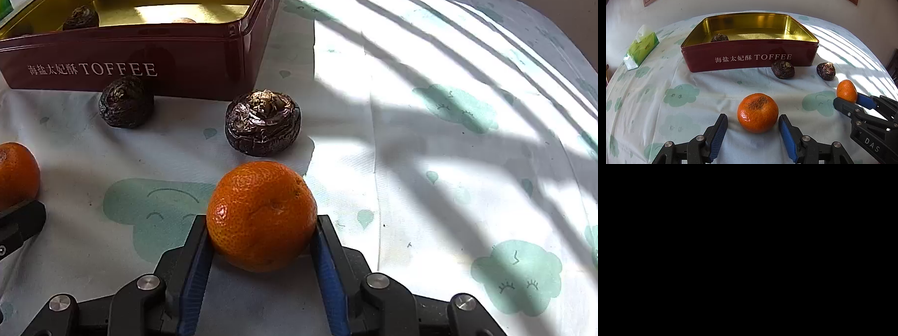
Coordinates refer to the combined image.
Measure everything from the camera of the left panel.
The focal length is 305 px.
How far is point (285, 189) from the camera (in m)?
0.10
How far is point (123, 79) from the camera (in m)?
0.17
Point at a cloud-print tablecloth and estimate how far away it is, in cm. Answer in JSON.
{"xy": [461, 158], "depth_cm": 15.0}
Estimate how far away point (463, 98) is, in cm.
18.4
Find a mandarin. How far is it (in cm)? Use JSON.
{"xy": [262, 215], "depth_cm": 9.9}
